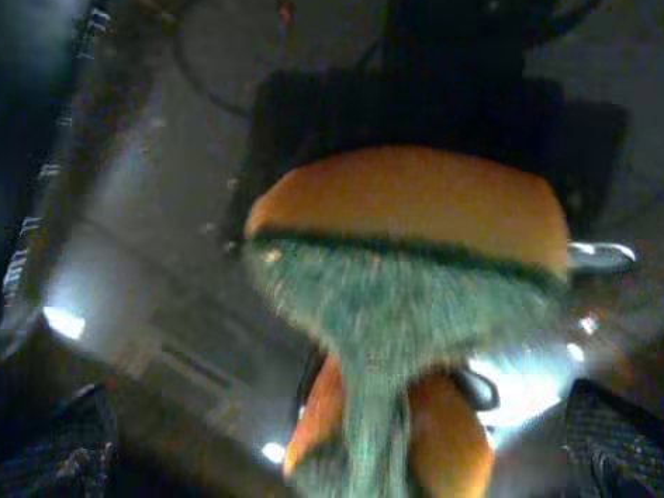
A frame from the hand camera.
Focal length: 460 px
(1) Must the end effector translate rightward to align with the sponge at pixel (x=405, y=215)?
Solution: yes
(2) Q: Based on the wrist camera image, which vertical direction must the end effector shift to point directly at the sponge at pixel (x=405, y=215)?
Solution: up
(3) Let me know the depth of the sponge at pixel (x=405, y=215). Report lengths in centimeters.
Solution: 7.3 cm
